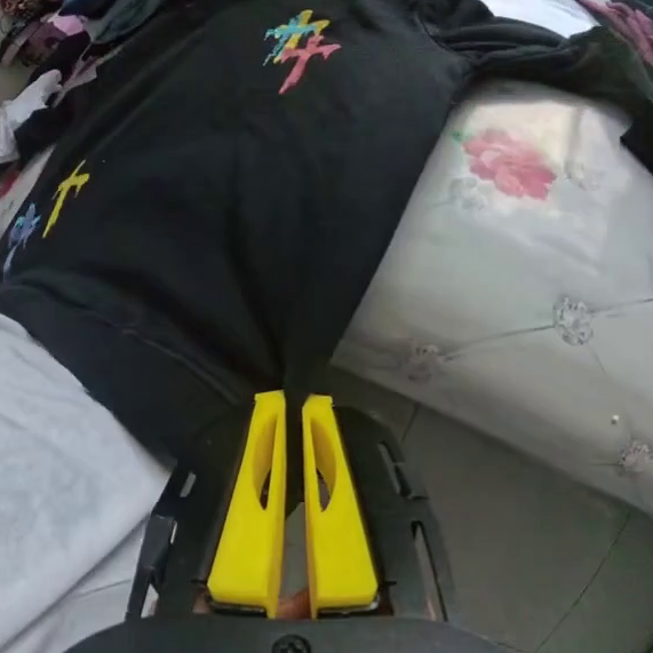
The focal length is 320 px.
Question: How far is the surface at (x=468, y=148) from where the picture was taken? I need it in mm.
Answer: 270 millimetres

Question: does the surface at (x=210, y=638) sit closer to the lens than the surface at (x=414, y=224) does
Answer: Yes

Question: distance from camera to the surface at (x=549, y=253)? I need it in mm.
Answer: 231 millimetres

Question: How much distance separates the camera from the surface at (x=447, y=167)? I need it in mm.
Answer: 268 millimetres

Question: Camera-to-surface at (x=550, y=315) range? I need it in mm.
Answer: 218 millimetres

